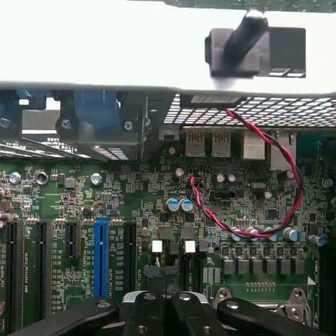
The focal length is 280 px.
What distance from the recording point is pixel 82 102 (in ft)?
0.251

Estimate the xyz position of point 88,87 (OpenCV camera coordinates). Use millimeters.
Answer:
(-15, -15, 51)

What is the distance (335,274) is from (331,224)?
0.036 metres

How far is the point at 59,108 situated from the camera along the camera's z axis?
0.087 metres

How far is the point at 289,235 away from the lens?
201 millimetres

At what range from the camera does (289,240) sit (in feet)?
0.686

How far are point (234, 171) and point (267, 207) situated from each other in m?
0.036

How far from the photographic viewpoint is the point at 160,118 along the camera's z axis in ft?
0.491

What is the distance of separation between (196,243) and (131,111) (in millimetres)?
135

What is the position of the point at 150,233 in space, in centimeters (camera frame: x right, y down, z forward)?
(-1.3, 4.7, 19.9)

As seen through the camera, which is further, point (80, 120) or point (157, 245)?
point (157, 245)

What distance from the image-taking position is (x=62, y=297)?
0.628 feet

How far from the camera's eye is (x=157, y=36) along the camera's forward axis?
0.168 feet

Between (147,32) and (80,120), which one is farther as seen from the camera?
(80,120)

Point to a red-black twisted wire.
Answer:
(291, 212)

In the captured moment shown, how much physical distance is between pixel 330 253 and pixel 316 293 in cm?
3.2

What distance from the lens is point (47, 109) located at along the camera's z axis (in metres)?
0.089

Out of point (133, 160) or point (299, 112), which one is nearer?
point (299, 112)
